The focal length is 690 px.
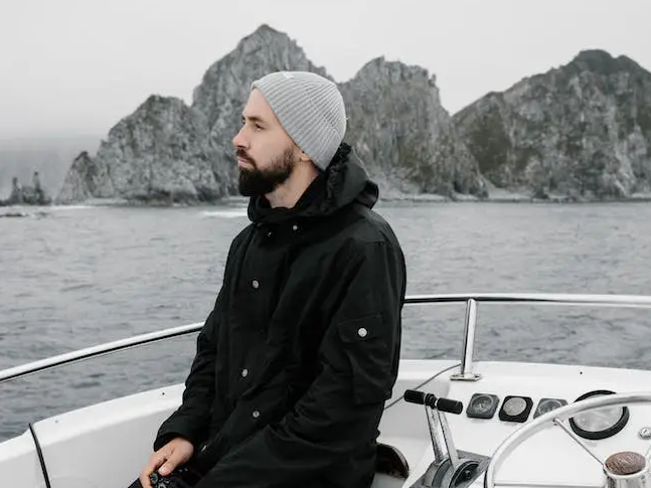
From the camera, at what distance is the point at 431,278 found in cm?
3392

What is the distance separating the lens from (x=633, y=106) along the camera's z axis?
35.2 meters

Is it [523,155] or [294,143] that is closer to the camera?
[294,143]

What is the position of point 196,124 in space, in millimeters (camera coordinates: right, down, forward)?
(-6863, -6379, 37107)

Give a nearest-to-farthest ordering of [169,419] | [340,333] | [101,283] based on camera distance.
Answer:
[340,333] < [169,419] < [101,283]

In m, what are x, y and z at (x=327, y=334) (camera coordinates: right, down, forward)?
(0.00, 0.18, 1.34)

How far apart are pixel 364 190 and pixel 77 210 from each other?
3476 centimetres

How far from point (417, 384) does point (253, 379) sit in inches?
30.1

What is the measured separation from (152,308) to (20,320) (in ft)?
17.4

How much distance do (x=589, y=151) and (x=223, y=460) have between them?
3984 cm

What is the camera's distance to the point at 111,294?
3188 cm

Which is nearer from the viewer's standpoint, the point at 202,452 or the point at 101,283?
the point at 202,452

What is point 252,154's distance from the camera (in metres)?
1.49

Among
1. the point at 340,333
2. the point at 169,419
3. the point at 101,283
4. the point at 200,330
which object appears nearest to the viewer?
the point at 340,333

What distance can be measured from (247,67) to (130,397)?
34591 millimetres

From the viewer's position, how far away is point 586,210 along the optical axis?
45.1 meters

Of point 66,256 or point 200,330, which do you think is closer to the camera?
point 200,330

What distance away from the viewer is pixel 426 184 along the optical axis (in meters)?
42.8

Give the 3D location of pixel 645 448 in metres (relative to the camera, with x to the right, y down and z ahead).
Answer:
(0.73, 0.46, 1.53)

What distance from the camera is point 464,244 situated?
136 feet

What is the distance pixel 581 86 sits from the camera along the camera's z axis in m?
35.0

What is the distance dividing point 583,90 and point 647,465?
122 feet

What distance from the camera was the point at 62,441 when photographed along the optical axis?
168 centimetres
